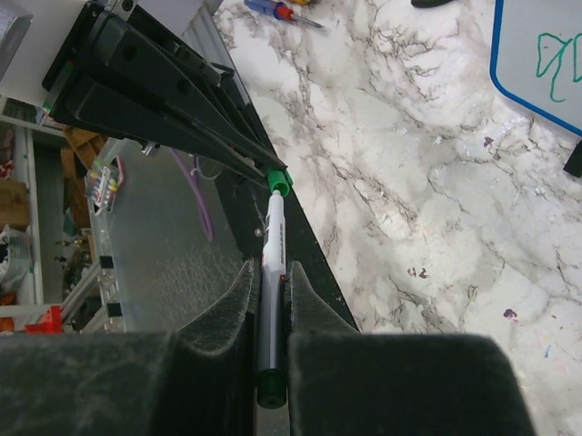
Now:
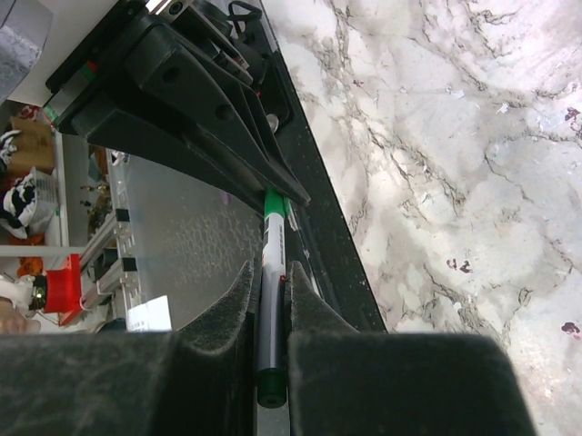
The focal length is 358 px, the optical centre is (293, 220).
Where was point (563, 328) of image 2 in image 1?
[504, 314]
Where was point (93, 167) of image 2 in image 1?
[68, 222]
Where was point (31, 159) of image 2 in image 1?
[5, 217]
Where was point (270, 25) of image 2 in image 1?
[242, 82]
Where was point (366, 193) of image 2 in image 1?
[335, 219]
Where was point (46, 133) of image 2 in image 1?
[21, 190]
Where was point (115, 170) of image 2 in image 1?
[97, 219]
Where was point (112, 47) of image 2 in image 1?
moved
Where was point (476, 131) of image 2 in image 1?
[420, 159]
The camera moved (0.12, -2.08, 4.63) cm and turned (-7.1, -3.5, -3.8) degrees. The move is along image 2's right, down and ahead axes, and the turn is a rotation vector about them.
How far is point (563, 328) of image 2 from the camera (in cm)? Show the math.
Match in image 1: (504, 314)
Lens distortion: small
Corrected for the turn = (504, 314) rotated by (7.1, 3.5, 3.8) degrees = (523, 285)
Disparity in y = 285 - 328 = -43 px
Pixels from centre = 285 - 220 = 65 px
Depth = (focal length * move down - pixels from centre * move ahead) / disparity = (358 * (-2.08) - 65 * 4.63) / (-43) = (-744.64 - 300.95) / (-43) = -1045.59 / (-43) = 24.3 cm
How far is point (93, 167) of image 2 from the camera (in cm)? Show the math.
Match in image 1: (68, 222)
Lens distortion: small
Corrected for the turn = (68, 222) rotated by (7.1, 3.5, 3.8) degrees = (97, 164)
Disparity in x = 97 - 93 = 4 px, too small to triangulate
Depth by eye ≈ 245.6 cm
